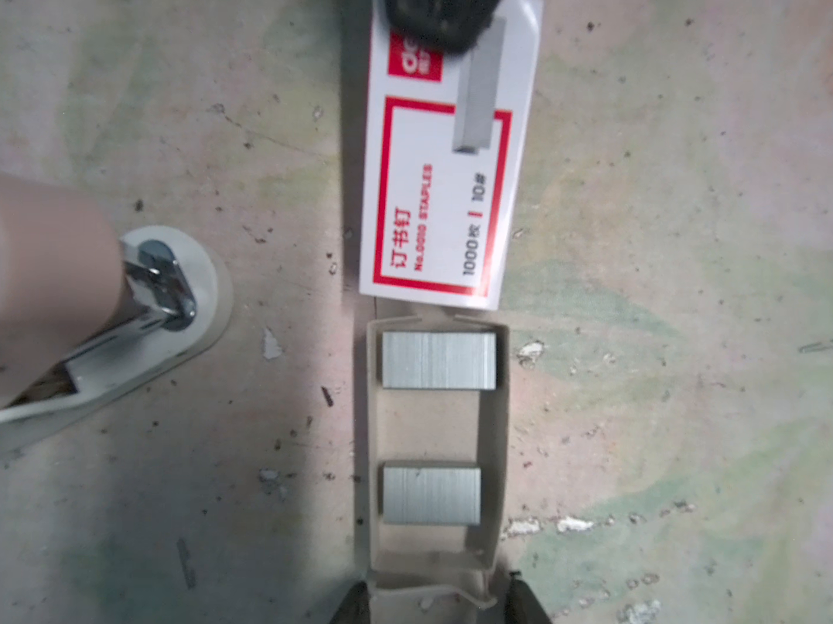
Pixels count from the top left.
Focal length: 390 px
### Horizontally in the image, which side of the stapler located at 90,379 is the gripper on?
right

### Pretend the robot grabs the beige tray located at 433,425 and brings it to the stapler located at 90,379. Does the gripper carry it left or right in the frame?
left

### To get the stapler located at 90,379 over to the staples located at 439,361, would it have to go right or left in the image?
right

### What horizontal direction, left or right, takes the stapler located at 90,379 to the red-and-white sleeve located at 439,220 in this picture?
right

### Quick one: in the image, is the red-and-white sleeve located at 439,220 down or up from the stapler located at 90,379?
up

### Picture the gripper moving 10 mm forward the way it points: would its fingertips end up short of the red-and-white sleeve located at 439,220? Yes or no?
Yes

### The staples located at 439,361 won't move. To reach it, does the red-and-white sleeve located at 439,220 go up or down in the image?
down

